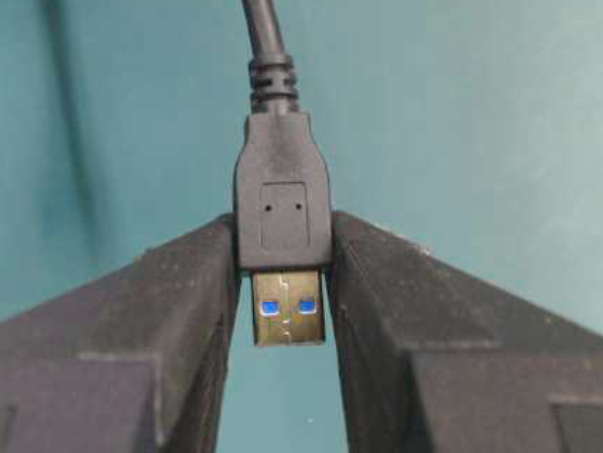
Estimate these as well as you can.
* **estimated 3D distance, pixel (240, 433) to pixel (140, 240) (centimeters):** 5.5
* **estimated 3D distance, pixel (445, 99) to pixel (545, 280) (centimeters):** 11.2
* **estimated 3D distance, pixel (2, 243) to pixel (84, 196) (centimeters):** 2.2
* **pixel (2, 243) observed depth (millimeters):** 213
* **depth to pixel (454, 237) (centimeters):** 23.3
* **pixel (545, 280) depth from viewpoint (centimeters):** 12.6
